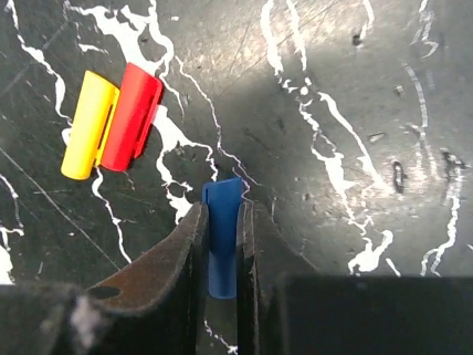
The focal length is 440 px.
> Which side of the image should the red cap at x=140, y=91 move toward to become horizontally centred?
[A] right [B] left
A
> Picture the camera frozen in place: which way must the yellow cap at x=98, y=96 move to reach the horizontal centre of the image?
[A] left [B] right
B
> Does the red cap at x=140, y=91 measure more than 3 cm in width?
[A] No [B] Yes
A
